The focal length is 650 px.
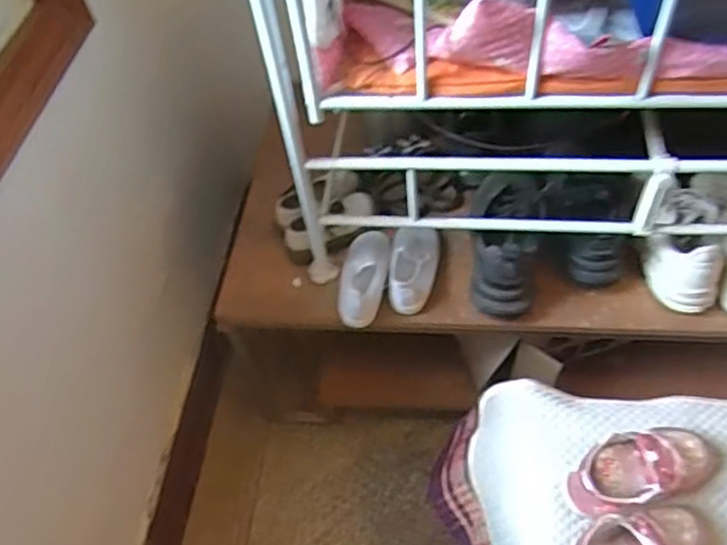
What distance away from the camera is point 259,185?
1.24 meters

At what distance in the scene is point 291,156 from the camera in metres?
0.90

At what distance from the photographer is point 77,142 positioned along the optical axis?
43.86 inches

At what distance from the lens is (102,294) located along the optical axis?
1198 millimetres

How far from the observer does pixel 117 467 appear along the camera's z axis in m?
1.21

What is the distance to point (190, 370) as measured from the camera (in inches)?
53.50

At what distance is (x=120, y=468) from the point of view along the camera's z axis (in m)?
1.21

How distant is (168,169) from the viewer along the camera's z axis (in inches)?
49.52

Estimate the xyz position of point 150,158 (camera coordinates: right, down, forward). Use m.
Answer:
(-0.396, -0.212, 1.223)

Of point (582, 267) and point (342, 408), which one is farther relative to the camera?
point (342, 408)

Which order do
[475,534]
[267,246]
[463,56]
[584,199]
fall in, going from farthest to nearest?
1. [267,246]
2. [584,199]
3. [475,534]
4. [463,56]

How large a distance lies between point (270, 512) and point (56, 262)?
0.66 metres

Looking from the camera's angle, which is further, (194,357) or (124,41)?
(194,357)

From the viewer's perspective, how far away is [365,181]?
1.22m

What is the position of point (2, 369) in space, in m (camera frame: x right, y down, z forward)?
(-0.574, 0.154, 1.054)

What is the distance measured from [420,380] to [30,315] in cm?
79.1

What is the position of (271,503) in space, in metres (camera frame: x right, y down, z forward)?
(-0.195, 0.490, 1.380)

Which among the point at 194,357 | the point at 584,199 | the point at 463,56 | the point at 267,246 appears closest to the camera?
the point at 463,56

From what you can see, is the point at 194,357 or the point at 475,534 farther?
the point at 194,357

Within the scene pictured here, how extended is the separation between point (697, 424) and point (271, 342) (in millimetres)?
984

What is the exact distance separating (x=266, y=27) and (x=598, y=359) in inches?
42.75

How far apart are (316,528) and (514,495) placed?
2.181ft

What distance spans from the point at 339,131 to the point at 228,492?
2.623ft
